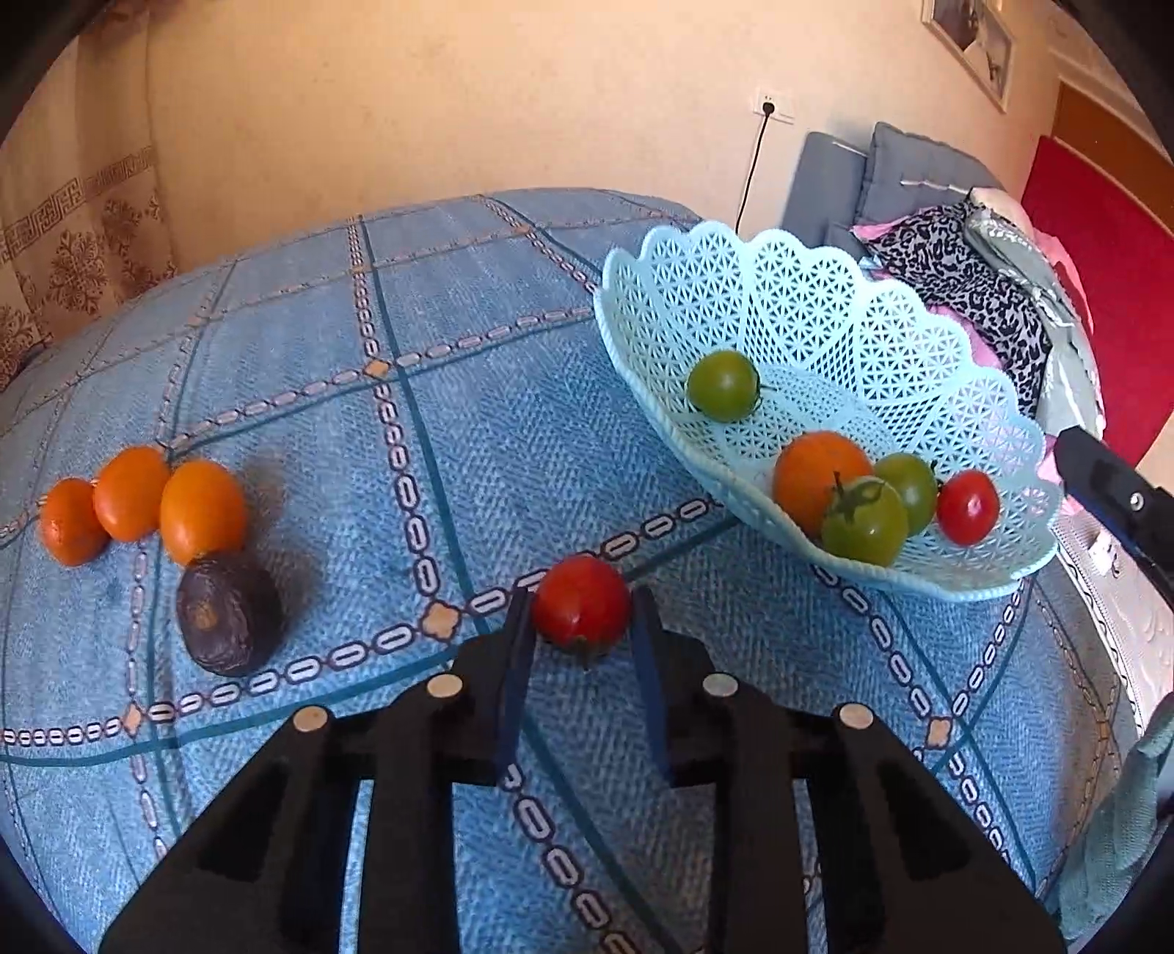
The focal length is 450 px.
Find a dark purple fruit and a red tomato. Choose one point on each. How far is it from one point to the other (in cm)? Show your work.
Dark purple fruit: at (226, 597), depth ≈ 9.4 cm
Red tomato: at (580, 601), depth ≈ 10.8 cm
Offset across the image ≈ 9.9 cm
Depth offset = 10.8 − 9.4 = 1.4 cm
Straight-line distance = √(offset across the image² + depth offset²) = √(9.9² + 1.4²) = 10.0 cm
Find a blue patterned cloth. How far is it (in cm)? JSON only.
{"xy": [405, 382], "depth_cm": 18.6}
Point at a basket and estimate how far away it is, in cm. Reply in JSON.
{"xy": [850, 356], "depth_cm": 21.3}
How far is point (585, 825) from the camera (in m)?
0.093
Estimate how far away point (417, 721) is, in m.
0.065
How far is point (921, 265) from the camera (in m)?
0.917
